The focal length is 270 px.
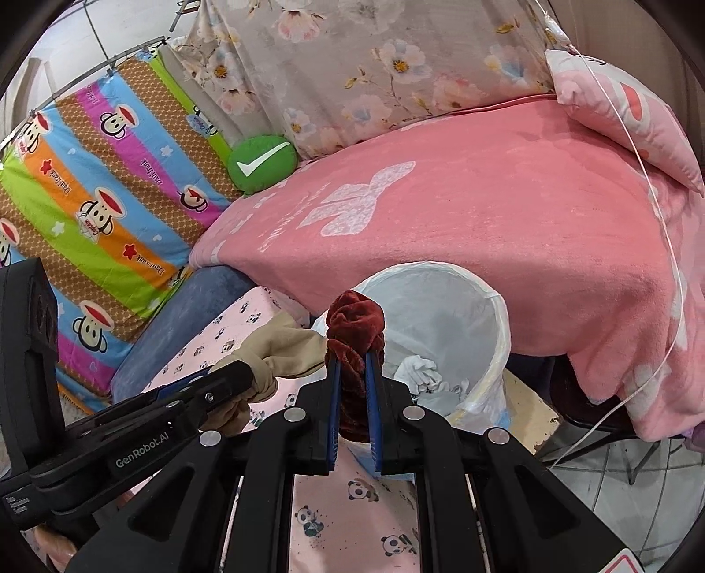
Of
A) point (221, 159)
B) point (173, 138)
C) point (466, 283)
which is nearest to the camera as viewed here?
point (466, 283)

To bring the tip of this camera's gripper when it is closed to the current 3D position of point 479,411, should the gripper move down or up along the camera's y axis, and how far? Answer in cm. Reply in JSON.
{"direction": "down", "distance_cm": 6.0}

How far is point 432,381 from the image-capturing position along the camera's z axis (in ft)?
1.528

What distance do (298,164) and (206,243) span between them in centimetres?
58.6

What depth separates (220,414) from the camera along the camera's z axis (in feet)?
0.422

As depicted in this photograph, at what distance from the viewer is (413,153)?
0.595m

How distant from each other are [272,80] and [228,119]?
1.151ft

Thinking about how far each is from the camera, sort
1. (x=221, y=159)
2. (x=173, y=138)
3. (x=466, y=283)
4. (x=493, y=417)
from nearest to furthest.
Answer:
(x=493, y=417)
(x=466, y=283)
(x=173, y=138)
(x=221, y=159)

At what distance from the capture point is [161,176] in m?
0.882

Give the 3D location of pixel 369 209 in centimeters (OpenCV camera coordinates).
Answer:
(2.8, -15.9, 48.3)

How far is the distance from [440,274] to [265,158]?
1.135 metres

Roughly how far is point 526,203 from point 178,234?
1.232 meters

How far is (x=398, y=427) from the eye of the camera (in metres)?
0.074

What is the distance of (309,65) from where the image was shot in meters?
0.722

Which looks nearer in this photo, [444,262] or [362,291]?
[444,262]

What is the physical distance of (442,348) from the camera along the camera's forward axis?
0.450 m

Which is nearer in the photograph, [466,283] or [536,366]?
[466,283]

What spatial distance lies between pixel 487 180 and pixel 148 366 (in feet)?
3.221

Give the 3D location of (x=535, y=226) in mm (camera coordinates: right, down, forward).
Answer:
(216, -84, 268)

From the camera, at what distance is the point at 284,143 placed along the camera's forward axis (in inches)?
44.90

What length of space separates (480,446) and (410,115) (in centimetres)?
100.3

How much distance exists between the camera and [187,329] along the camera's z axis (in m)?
0.750

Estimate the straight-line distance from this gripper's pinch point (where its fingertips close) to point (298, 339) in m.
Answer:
0.070

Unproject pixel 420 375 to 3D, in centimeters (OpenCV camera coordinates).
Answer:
(11.6, 13.7, 45.6)

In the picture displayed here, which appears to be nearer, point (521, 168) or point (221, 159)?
point (521, 168)

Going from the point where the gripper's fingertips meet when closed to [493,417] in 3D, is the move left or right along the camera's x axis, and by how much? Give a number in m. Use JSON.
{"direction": "right", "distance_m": 0.138}

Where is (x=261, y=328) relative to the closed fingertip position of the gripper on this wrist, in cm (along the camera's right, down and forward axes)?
(-6.6, -1.4, 5.4)
